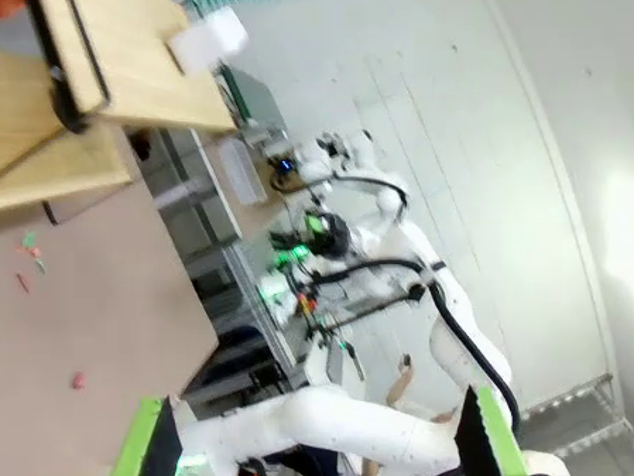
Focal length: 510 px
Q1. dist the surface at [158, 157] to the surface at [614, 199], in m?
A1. approximately 2.80 meters

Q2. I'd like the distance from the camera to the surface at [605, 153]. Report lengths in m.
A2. approximately 2.70 meters

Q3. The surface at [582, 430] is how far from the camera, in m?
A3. approximately 3.52 meters

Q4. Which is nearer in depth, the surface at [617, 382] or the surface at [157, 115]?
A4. the surface at [157, 115]

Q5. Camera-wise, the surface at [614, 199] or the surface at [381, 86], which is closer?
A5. the surface at [614, 199]

